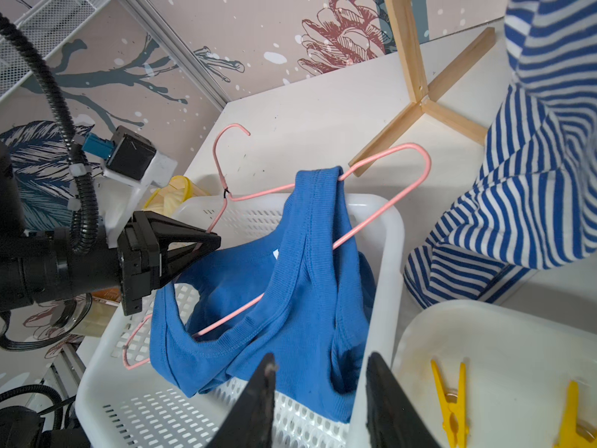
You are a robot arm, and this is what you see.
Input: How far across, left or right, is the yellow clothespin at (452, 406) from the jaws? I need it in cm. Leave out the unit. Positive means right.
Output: 11
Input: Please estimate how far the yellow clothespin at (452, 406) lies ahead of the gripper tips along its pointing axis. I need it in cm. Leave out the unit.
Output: 6
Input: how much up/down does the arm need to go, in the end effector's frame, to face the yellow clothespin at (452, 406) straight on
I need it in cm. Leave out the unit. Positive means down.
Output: 12
